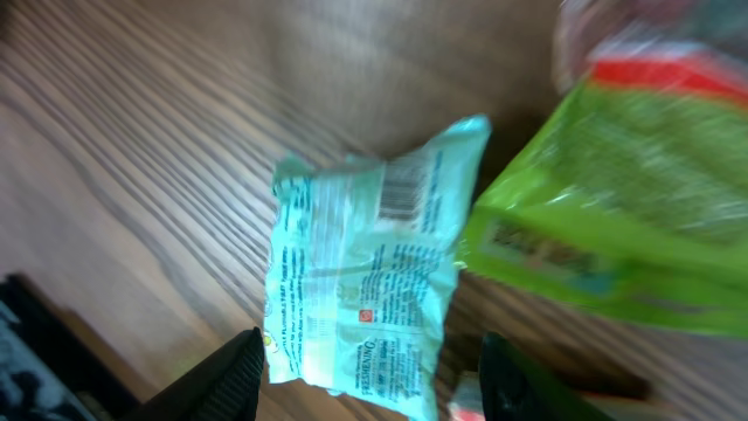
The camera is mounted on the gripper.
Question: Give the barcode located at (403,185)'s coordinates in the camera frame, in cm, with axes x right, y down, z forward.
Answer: (1.1, -0.8, 12.5)

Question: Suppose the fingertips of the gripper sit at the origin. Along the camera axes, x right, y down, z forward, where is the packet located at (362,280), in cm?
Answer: (-0.3, -0.9, 4.5)

